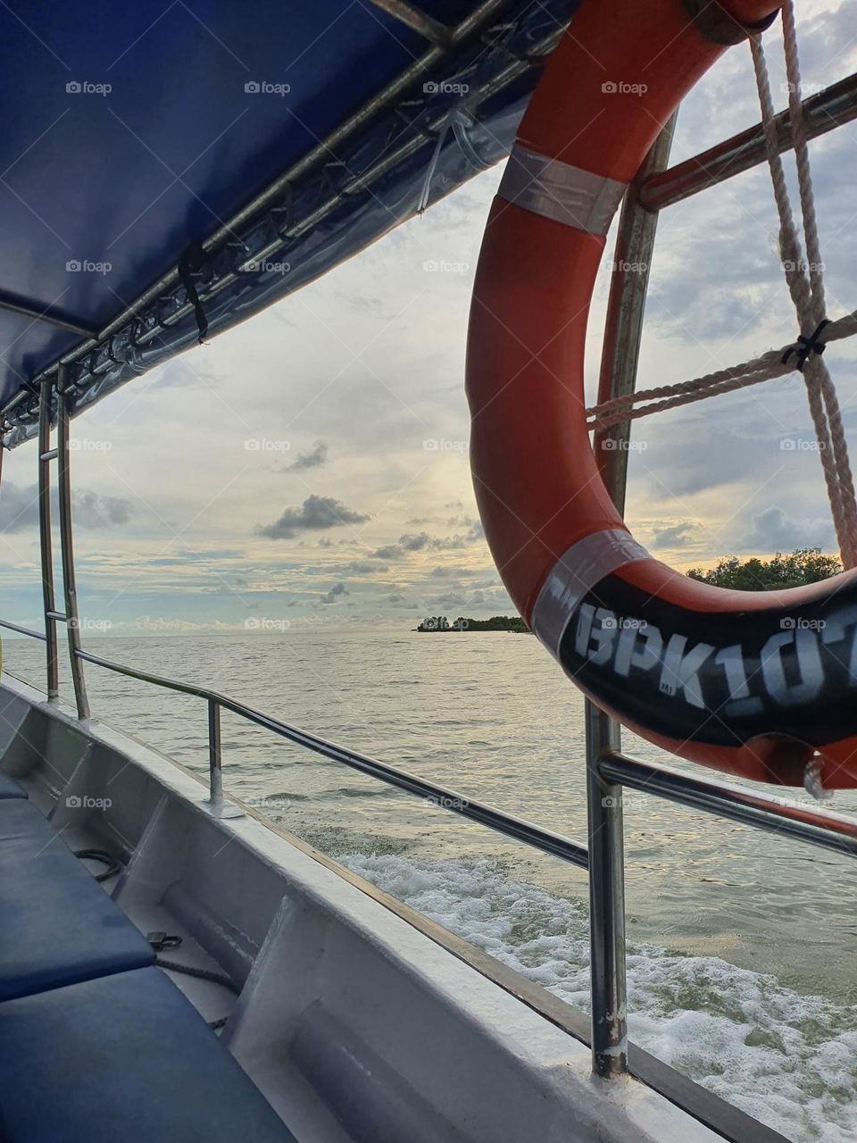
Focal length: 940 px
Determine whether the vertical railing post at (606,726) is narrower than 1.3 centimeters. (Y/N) N
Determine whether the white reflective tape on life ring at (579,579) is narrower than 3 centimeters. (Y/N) N
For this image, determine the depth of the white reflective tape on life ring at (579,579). 86.5 centimeters
